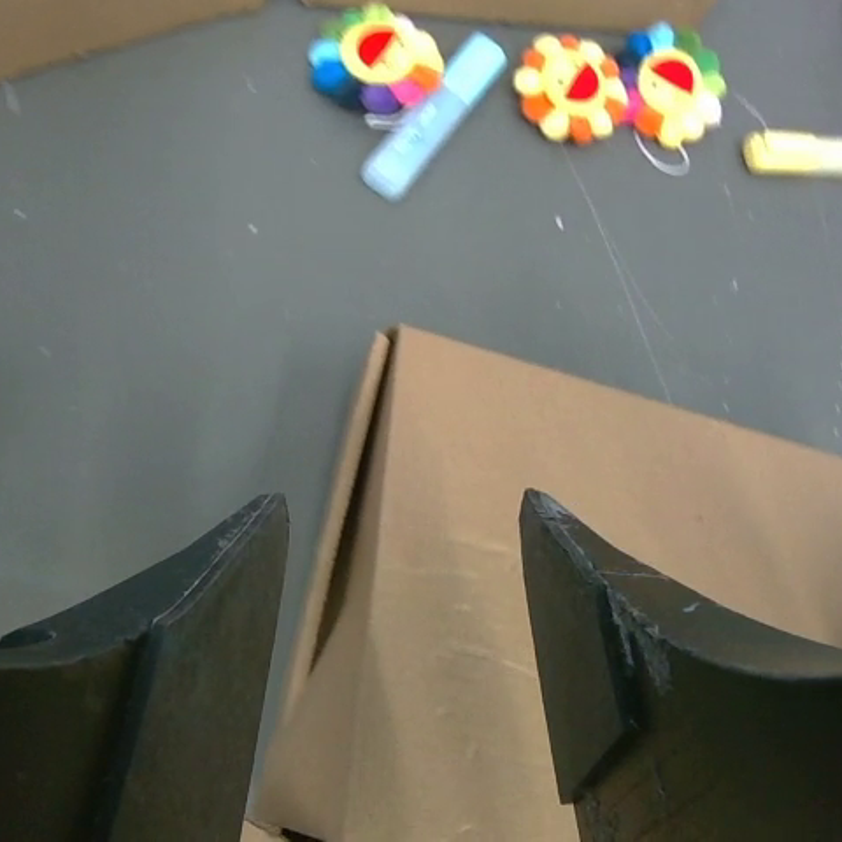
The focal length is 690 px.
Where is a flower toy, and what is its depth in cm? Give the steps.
Pixel: (378, 65)
Edge pixels: (323, 32), (429, 94)
Apparent size = √((429 - 323)² + (94 - 32)²) = 123 px
Real size ≈ 6.8 cm
Depth = focal length · real size / apparent size = 690 · 6.8 / 123 = 38.1 cm
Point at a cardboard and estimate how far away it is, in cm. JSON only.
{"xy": [413, 737], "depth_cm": 18.9}
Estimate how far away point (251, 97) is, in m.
0.357
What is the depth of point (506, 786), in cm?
19.0
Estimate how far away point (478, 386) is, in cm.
25.9
